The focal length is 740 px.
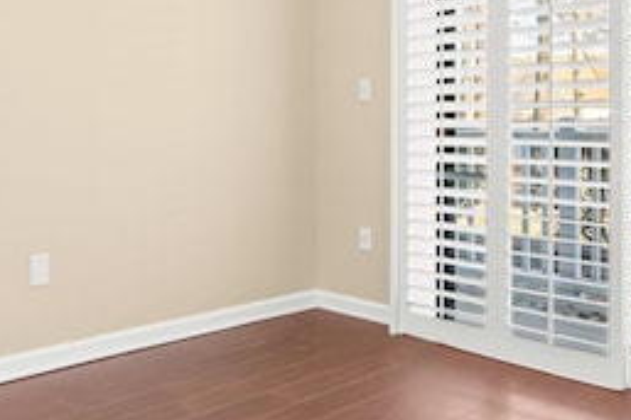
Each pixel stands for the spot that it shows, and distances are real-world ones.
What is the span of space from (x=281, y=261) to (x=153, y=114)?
4.03 ft

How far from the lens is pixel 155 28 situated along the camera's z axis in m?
3.53

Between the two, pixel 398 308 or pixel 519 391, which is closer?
pixel 519 391

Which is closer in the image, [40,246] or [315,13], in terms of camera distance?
[40,246]

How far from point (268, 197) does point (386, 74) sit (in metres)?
0.96

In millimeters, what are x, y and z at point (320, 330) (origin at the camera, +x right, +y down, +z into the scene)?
(12, 626, 4060)

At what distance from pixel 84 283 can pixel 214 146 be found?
3.28 feet

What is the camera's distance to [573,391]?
128 inches

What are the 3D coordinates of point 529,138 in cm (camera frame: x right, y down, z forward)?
(96, -34, 342)

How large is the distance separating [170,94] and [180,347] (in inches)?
49.4

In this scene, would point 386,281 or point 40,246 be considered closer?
point 40,246

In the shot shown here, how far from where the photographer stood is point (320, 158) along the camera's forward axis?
14.6ft

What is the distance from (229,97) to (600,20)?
6.13ft

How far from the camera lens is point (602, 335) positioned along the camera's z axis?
3.28 m

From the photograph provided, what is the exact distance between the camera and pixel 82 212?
334 centimetres

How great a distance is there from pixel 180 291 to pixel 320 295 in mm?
1018

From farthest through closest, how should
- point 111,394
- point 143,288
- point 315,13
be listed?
point 315,13 → point 143,288 → point 111,394

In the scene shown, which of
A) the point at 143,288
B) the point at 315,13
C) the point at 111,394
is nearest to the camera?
the point at 111,394

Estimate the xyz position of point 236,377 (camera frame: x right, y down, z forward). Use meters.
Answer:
(-0.35, 0.71, 3.30)

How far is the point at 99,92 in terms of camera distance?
3.34 m

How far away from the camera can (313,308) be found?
4.50 m

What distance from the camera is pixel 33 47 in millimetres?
3068

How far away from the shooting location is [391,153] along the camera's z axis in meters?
4.02
